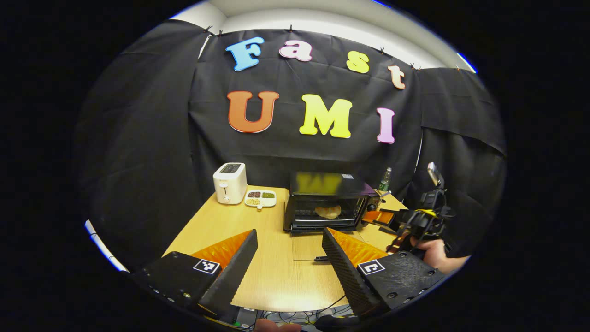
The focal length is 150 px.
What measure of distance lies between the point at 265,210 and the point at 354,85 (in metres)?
0.983

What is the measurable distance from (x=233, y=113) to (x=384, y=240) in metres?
1.045

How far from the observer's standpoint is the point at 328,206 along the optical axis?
50.2 cm

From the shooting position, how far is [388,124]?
2.663 feet

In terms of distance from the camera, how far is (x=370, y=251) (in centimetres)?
8.8

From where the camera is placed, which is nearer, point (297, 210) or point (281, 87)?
point (297, 210)

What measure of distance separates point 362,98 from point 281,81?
0.528 m

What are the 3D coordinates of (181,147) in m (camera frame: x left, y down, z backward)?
(0.628, -0.140, -0.638)

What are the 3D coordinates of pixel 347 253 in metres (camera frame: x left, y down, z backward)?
(-0.041, 0.073, -0.091)

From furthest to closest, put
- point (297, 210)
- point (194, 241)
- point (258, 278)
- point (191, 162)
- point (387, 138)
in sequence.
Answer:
point (387, 138) > point (191, 162) > point (297, 210) > point (194, 241) > point (258, 278)

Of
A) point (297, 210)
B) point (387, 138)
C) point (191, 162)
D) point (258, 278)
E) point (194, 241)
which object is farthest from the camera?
point (387, 138)

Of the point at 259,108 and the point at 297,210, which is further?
the point at 259,108

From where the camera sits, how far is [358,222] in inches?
18.79

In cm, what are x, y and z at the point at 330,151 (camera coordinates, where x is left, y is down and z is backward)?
(-22.2, -12.3, -86.3)

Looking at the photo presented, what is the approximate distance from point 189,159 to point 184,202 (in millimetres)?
301

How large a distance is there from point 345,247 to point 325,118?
840 mm

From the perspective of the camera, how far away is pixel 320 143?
0.848m

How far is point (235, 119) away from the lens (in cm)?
77.1

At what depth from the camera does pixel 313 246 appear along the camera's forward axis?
0.428m

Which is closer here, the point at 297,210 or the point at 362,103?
the point at 297,210

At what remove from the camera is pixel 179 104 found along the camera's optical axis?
541mm

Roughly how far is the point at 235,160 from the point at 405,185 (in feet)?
4.243

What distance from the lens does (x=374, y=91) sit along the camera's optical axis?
0.746 m
